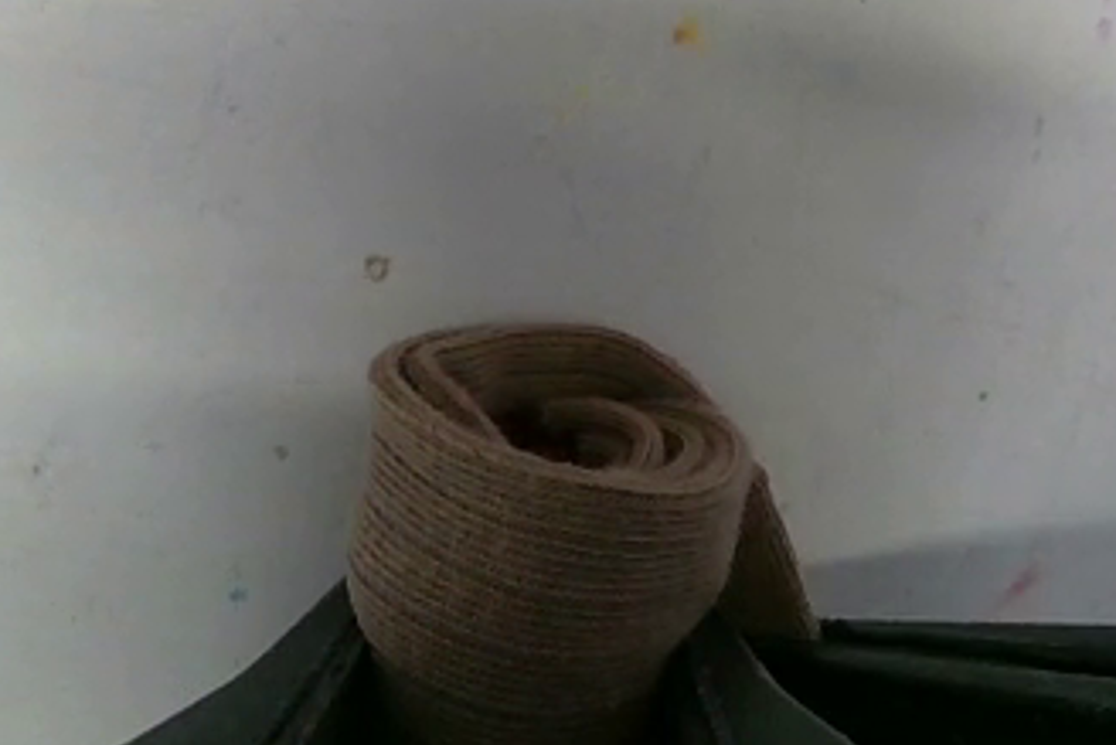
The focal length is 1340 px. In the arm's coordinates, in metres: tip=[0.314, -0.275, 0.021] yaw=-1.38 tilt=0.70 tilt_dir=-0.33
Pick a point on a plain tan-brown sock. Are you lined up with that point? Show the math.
Plain tan-brown sock: pixel (563, 505)
Where the gripper would land if lowered straight down: (530, 605)
Offset right in the picture ~ -0.008 m, ignoring height (the point only appears right of the landing spot because of the viewpoint)
Offset up in the picture ~ 0.022 m
Picture right, in the arm's axes = (cos(yaw), sin(yaw)) = (cos(-1.38), sin(-1.38)) = (0.190, -0.982)
Picture up, in the arm's axes = (-sin(yaw), cos(yaw)) = (0.982, 0.190)
Move = offset right * picture right + offset up * picture up = -0.008 * (0.190, -0.982) + 0.022 * (0.982, 0.190) = (0.020, 0.012) m
Goal = tip + move = (0.314, -0.275) + (0.020, 0.012) = (0.334, -0.263) m
Distance to move = sqrt(0.020**2 + 0.012**2) = 0.023 m
Lined up (within 0.02 m)? 0.023 >= 0.02, so no
